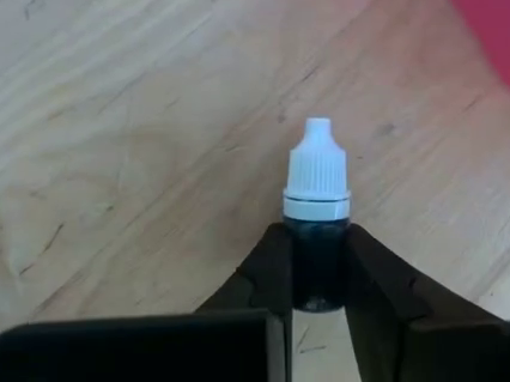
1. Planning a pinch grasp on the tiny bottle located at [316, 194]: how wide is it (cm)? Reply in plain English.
The true width of the tiny bottle located at [316, 194] is 1.6 cm.
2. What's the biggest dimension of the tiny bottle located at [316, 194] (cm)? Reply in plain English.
The true length of the tiny bottle located at [316, 194], not its pixel size, is 4.9 cm.
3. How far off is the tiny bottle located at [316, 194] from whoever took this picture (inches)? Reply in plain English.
Looking through the camera, the tiny bottle located at [316, 194] is about 3.8 in away.
